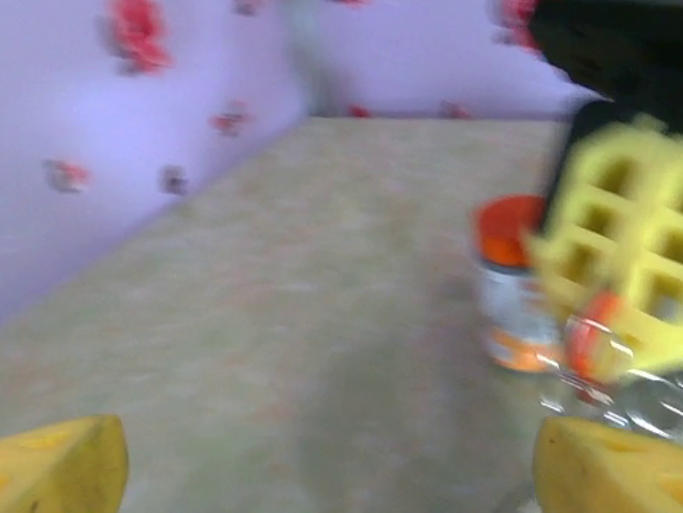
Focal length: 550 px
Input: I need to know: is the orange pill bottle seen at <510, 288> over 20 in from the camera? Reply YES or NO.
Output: NO
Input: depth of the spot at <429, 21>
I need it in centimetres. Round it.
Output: Looks like 77 cm.
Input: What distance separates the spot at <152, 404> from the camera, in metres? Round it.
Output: It's roughly 0.41 m from the lens.
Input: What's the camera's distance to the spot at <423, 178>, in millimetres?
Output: Looks like 638 mm.
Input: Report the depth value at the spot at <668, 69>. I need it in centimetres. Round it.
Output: That's 13 cm.
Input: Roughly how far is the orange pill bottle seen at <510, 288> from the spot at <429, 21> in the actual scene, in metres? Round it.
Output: 0.56 m or so.
